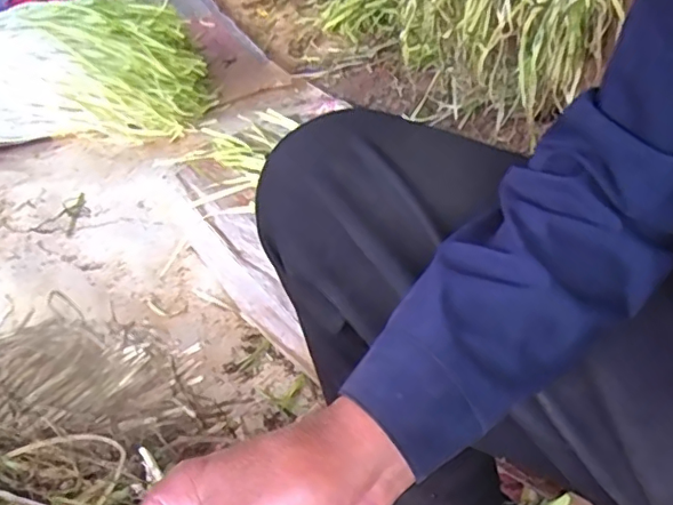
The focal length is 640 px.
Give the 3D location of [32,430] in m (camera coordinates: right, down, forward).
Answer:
(-0.291, 0.170, 0.598)

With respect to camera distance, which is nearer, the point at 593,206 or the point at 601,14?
the point at 593,206

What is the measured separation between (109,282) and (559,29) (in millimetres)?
843

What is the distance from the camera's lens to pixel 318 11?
1.991m

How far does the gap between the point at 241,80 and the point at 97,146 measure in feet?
1.476

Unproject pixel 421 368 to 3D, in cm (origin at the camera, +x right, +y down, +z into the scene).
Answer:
(3.9, 5.4, 29.0)

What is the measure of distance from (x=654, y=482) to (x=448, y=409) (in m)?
0.128

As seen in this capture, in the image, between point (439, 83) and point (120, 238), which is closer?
point (120, 238)

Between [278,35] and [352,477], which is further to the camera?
[278,35]

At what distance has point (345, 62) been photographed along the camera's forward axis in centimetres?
176.8

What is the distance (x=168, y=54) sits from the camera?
1.552 metres

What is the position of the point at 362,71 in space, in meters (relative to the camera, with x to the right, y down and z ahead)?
(0.068, -0.468, 1.712)

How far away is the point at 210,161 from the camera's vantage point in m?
1.089

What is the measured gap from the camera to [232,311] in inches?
41.97

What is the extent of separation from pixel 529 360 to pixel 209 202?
80.1cm

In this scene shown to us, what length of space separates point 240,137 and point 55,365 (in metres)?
0.609

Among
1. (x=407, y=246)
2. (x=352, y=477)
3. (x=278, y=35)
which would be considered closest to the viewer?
(x=352, y=477)

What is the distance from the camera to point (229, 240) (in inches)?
38.90

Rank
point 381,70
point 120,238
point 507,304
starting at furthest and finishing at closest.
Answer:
1. point 381,70
2. point 120,238
3. point 507,304

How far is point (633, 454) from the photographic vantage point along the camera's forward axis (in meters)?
0.337

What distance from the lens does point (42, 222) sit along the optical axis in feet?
4.134

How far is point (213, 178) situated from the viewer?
1.078 metres

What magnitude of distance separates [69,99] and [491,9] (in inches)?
36.26
